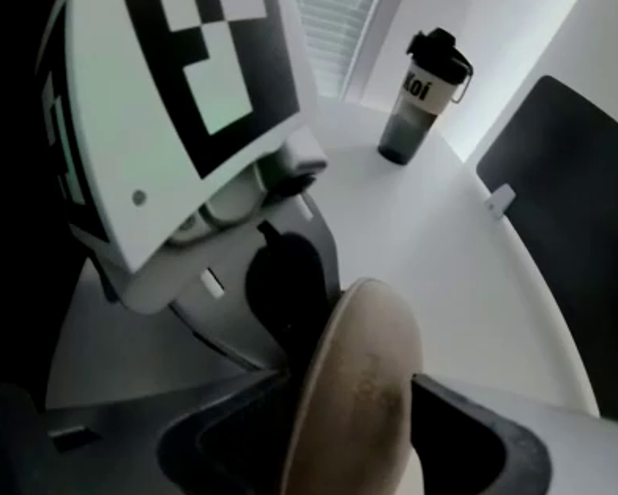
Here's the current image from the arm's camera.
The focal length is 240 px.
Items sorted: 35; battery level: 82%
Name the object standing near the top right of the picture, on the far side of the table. It is a drink bottle with a black lid and a dark lower part.
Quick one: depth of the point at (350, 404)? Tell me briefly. Close to 2.8 in.
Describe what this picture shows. A wrist or gripper camera view shows black jaws around a smooth, rounded beige object, with a white table, a bottle and a device bearing black-and-white square markers.
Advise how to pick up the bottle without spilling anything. Grip its body and keep it upright.
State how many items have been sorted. 35 items have been sorted.
